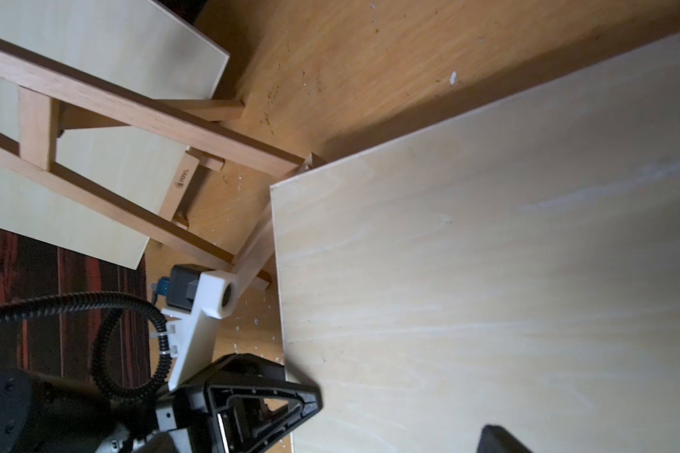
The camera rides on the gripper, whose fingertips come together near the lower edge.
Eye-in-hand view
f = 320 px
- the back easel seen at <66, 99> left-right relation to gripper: Left.
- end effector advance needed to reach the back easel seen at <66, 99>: 0.173 m.
